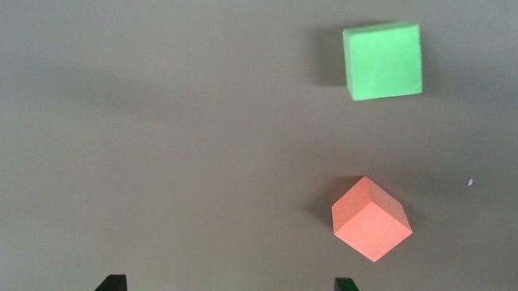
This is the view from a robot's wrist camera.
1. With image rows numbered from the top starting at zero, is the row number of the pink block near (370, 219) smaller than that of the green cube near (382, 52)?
No.
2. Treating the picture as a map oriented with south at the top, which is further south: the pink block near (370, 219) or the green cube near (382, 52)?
The green cube.
